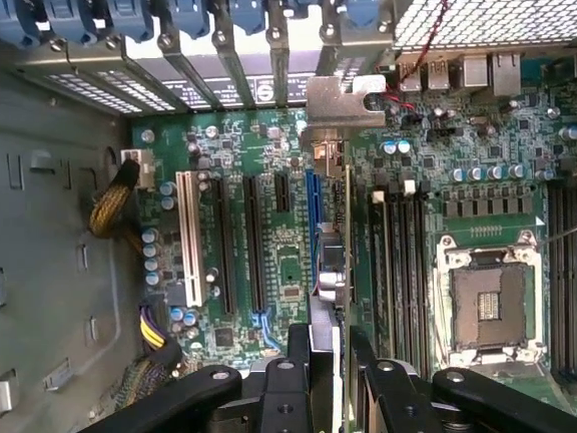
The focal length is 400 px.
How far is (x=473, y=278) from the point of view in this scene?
263 mm

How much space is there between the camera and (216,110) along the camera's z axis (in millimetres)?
255

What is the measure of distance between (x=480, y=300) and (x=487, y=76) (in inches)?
5.73

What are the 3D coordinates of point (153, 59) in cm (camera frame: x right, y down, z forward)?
(-5.3, -6.2, 15.5)

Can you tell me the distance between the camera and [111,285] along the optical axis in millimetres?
232

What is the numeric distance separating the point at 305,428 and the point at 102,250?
18.4cm

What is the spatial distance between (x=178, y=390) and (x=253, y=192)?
6.64 inches

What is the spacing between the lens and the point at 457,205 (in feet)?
0.835

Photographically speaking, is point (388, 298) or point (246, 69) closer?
point (246, 69)

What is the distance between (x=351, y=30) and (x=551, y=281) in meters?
0.228

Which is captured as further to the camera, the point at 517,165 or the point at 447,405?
the point at 517,165

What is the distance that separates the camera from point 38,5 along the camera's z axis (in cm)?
13.5

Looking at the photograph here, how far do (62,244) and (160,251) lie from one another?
7.8 cm

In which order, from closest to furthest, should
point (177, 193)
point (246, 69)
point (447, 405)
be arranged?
point (447, 405) → point (246, 69) → point (177, 193)

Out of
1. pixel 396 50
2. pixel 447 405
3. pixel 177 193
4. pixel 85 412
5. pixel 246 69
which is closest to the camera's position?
pixel 447 405

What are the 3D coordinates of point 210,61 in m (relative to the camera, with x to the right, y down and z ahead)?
(-0.032, -0.064, 0.162)

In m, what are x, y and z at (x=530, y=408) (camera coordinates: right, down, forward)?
(0.053, 0.042, 0.085)

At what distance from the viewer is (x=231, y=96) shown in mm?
223

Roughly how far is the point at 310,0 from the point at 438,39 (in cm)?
9.8

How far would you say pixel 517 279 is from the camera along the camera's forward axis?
0.865 feet

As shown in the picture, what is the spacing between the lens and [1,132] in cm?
15.0

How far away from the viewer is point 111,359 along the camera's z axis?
0.228 meters

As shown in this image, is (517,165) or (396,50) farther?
(517,165)
